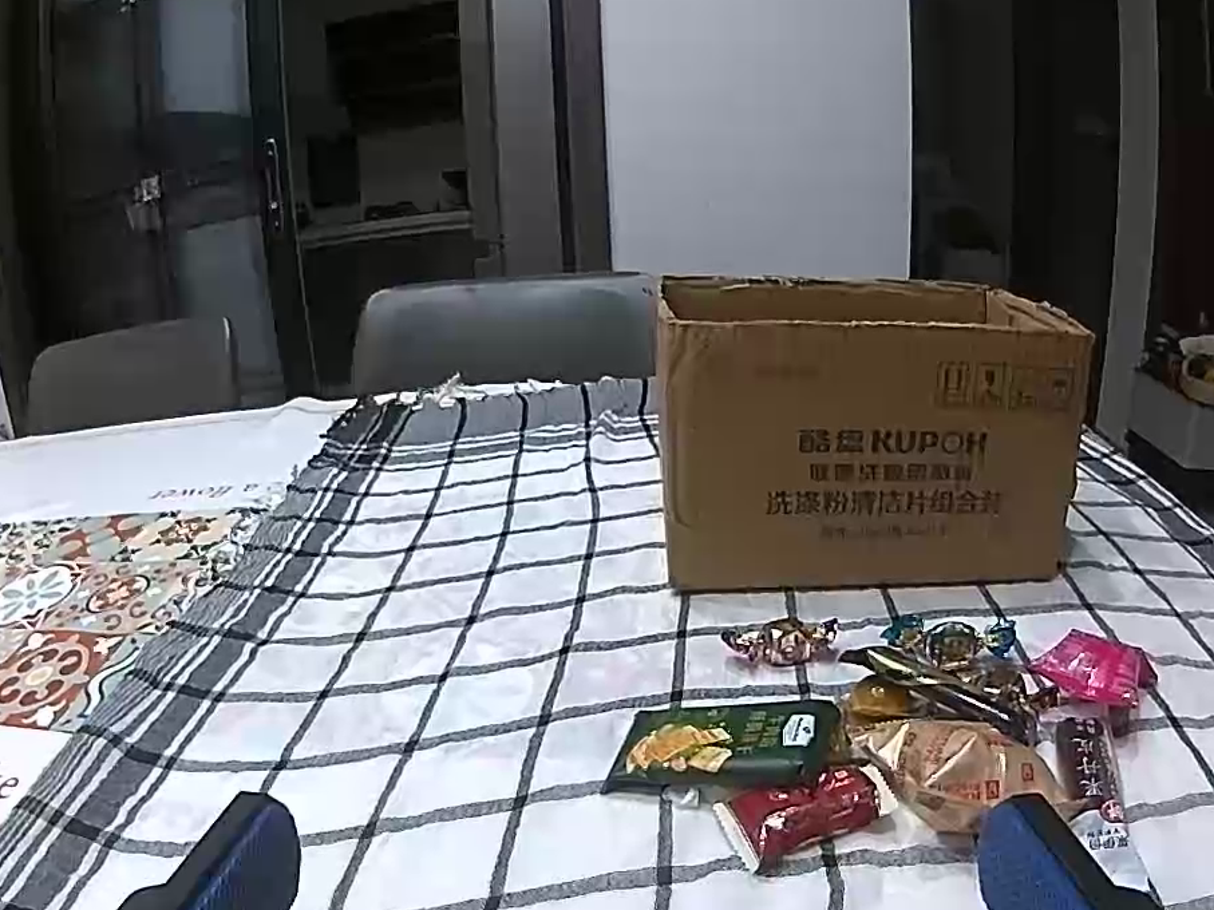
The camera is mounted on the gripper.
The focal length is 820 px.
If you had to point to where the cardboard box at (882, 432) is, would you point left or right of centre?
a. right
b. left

a

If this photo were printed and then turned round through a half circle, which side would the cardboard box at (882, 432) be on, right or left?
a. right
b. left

b

